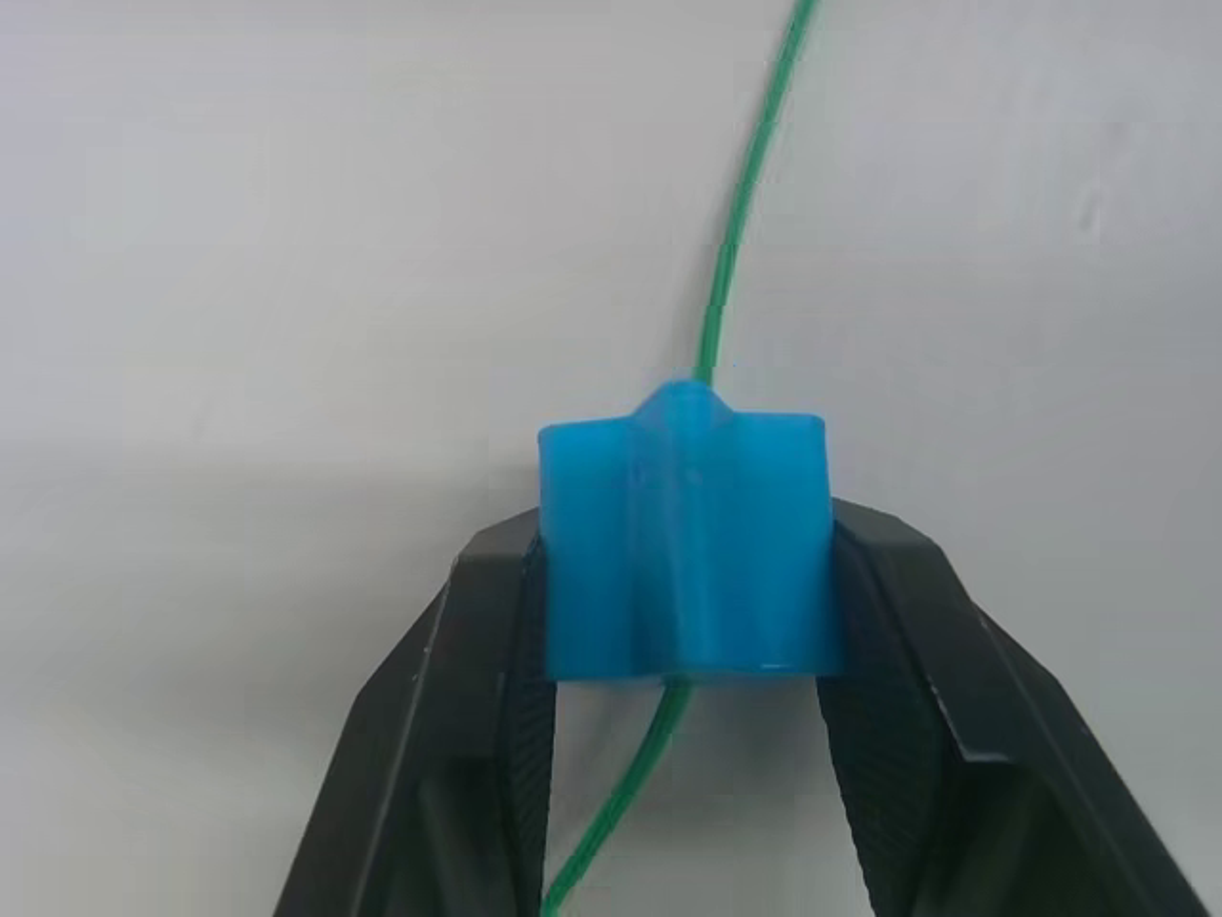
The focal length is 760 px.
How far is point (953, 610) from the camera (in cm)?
6.7
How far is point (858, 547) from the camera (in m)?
0.08
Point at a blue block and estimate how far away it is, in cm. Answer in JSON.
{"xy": [684, 511], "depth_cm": 7.7}
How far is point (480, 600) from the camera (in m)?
0.07
